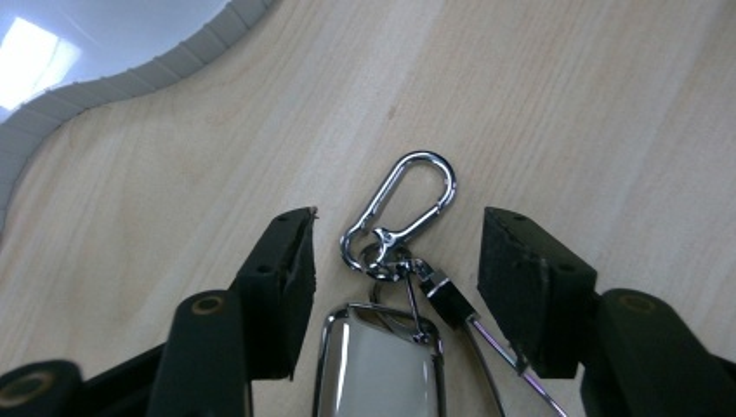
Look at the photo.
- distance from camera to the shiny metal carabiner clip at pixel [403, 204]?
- 0.128 metres.
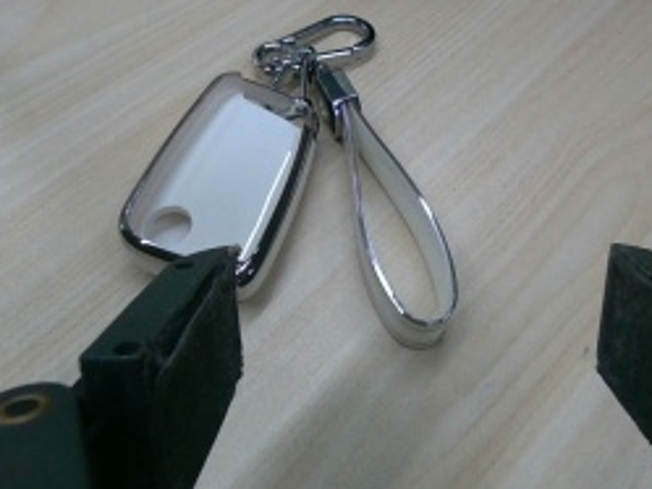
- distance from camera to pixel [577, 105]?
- 0.191 metres.
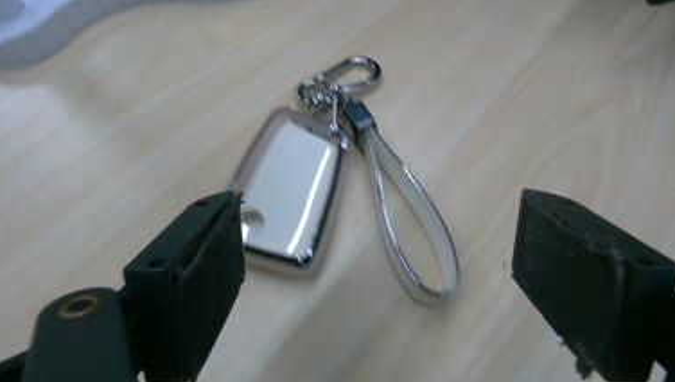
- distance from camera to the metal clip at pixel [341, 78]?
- 0.196 metres.
